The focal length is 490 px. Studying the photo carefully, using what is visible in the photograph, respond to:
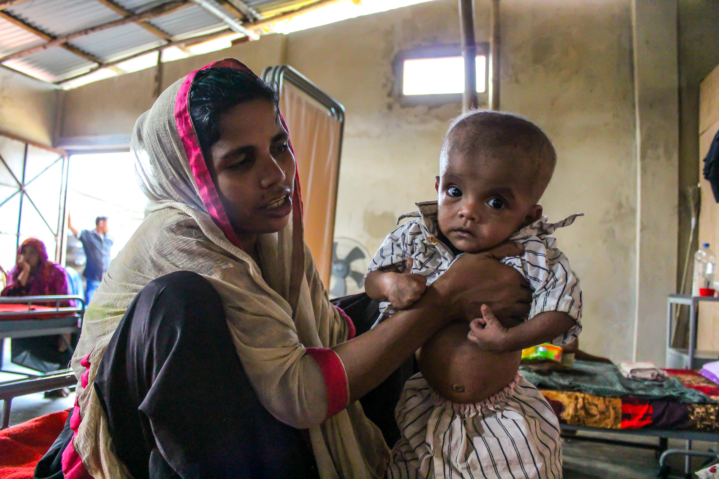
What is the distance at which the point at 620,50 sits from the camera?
18.2 ft

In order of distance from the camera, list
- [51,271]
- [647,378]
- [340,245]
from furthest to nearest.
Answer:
1. [340,245]
2. [51,271]
3. [647,378]

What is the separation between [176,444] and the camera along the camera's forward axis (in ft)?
2.66

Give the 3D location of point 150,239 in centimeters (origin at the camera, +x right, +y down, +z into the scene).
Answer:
(-42, 0, 98)

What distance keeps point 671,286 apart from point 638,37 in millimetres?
2747

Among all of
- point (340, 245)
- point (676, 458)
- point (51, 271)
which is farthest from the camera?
point (340, 245)

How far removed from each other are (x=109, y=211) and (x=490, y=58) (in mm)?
9240

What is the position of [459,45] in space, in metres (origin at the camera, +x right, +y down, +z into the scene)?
(1.23, -2.38, 6.03)

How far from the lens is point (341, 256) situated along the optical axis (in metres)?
6.20

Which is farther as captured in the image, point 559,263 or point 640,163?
point 640,163

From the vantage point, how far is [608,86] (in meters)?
5.57

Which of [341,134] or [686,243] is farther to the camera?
[686,243]

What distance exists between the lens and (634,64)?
547cm

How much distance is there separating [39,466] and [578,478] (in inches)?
117

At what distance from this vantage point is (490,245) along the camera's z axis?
3.69ft

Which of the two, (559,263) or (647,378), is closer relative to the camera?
(559,263)

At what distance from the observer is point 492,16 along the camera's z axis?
4.34 metres

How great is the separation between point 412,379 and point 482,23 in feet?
19.1

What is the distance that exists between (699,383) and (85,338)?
3316 mm

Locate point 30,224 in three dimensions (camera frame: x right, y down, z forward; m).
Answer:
(-5.43, -0.25, 8.09)

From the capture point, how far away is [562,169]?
18.4 ft

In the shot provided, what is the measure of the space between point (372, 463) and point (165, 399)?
63 centimetres

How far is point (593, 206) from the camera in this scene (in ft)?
18.0
